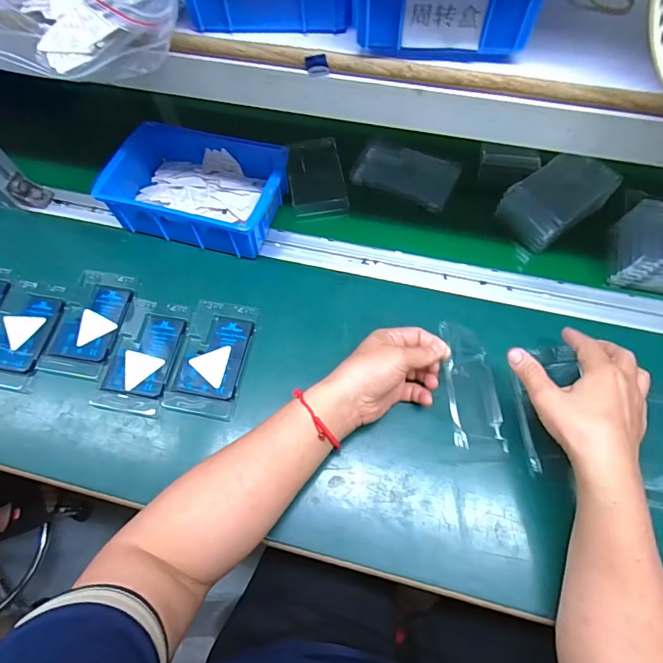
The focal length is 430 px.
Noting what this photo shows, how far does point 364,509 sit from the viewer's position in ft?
1.326

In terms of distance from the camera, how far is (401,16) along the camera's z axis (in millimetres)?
290

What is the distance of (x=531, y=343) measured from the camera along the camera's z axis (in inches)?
18.10

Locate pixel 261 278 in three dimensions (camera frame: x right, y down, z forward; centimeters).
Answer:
(-8.3, -6.3, 51.1)

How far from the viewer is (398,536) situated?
1.300 feet

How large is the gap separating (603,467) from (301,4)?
1.339 feet

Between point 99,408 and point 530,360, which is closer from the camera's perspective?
point 530,360

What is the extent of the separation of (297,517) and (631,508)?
269mm

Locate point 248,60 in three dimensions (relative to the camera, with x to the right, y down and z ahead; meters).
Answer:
(-0.066, -0.215, 0.343)

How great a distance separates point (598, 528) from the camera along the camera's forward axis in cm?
32.5

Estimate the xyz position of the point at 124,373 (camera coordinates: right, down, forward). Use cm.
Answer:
(-22.2, 4.5, 46.3)

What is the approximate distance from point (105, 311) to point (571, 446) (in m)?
0.482

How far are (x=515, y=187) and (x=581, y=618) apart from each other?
1.378 ft

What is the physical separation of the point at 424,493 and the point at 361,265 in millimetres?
263

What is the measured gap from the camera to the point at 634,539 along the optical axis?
0.314 meters

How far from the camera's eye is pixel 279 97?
37.0cm

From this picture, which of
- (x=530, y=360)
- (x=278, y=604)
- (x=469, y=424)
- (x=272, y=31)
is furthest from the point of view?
(x=278, y=604)

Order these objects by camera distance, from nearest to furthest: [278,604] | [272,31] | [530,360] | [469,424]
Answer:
[272,31], [530,360], [469,424], [278,604]

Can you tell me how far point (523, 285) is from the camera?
504 mm

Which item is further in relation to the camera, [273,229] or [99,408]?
[273,229]

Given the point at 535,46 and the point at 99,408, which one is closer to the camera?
the point at 535,46

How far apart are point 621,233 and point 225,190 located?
1.496 ft

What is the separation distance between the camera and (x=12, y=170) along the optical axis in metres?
0.532
